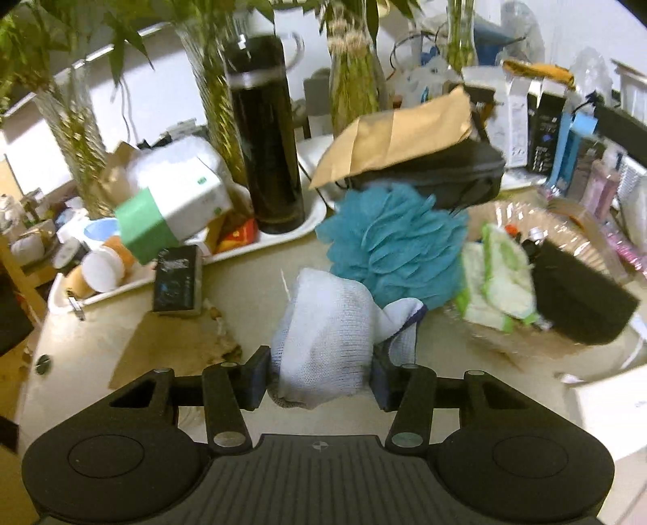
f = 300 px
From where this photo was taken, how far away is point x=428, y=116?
11.2 in

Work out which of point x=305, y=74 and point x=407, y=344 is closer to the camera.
Point x=407, y=344

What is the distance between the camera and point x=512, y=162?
16.1 in

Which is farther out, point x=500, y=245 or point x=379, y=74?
Point x=379, y=74

